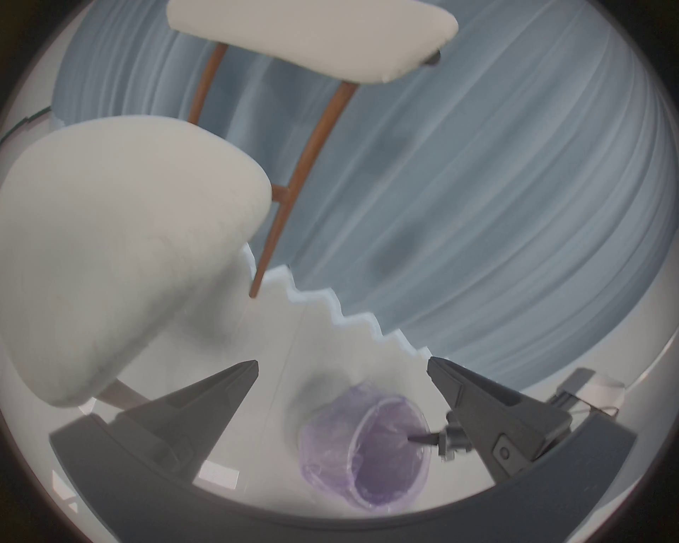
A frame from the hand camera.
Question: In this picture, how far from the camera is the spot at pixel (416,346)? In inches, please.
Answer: 32.4 in

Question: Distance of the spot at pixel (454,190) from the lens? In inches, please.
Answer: 16.2 in

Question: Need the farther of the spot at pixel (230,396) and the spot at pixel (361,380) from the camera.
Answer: the spot at pixel (361,380)

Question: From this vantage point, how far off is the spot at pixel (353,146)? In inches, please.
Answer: 15.8 in

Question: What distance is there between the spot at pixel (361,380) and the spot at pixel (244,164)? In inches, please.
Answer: 27.7 in

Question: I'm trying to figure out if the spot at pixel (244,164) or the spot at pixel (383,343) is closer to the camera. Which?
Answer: the spot at pixel (244,164)

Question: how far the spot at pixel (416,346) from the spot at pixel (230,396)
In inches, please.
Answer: 36.4 in

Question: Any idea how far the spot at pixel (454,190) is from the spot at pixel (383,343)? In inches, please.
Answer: 26.0 in

